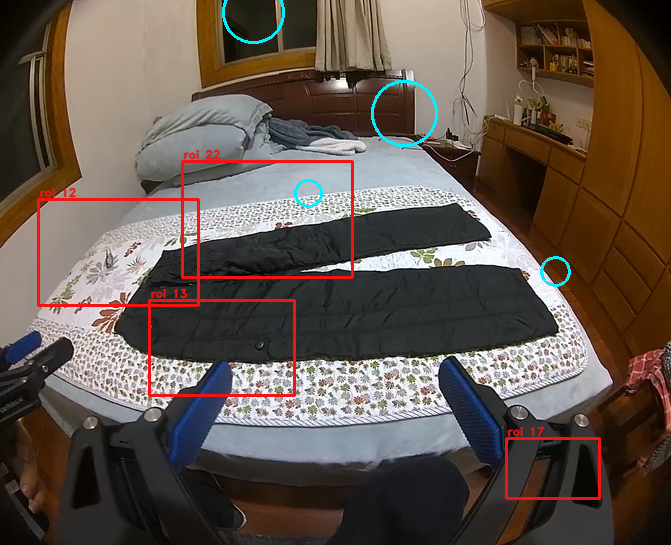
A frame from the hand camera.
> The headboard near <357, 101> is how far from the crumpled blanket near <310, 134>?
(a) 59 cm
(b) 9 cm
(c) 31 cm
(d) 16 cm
(a)
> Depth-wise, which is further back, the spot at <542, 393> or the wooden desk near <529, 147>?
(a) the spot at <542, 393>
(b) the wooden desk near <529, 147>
(b)
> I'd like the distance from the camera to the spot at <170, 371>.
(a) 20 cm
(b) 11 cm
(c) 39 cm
(c)
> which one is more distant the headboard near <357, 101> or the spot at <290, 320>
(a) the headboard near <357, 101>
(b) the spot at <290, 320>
(a)
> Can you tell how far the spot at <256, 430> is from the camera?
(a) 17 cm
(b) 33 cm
(b)
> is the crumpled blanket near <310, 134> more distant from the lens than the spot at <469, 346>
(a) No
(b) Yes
(b)
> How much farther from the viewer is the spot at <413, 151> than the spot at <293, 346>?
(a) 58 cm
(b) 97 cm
(b)
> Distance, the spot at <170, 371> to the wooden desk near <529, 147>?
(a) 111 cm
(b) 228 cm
(b)
